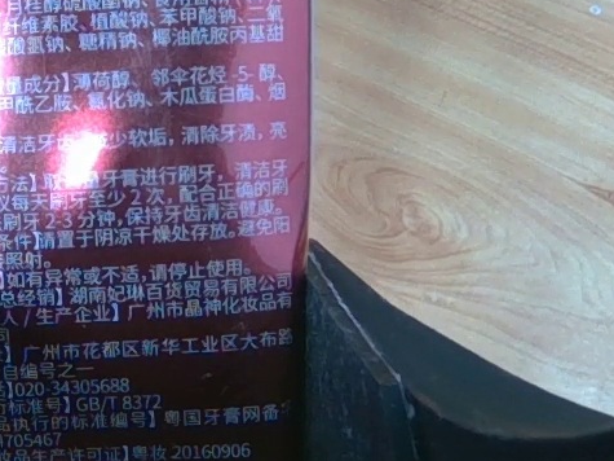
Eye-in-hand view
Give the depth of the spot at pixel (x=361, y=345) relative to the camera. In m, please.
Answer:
0.091 metres
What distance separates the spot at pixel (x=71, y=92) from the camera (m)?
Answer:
0.109 metres
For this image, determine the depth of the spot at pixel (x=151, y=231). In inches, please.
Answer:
4.5 inches
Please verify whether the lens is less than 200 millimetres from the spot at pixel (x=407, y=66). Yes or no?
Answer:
no
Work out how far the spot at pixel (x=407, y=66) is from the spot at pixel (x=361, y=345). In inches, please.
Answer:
8.3 inches
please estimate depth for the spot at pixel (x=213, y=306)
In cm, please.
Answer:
11.6 centimetres
